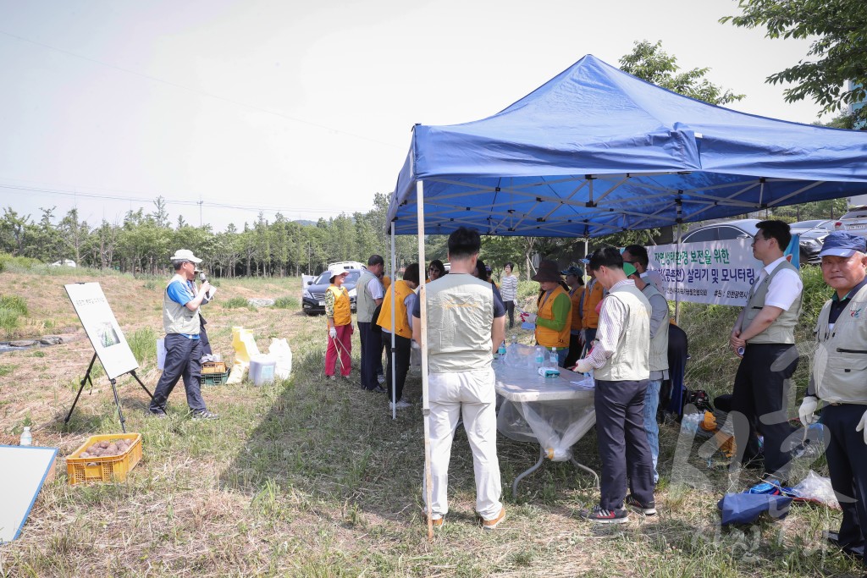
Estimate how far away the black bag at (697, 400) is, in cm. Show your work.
Opposite edges: (681, 407), (713, 407)
Physical size ≈ 30.5 cm
Size in pixels = 713 - 681 = 32 px
Focal length ≈ 470 px
Distance from the camera = focal length * physical size / size in pixels = 470 * 30.5 / 32 = 448.0 cm
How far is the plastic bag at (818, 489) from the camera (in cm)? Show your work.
Opposite edges: (792, 489), (837, 500)
Physical size ≈ 28.9 cm
Size in pixels = sqrt((837 - 792)^2 + (500 - 489)^2) = 46 px
Distance from the camera = focal length * physical size / size in pixels = 470 * 28.9 / 46 = 295.3 cm
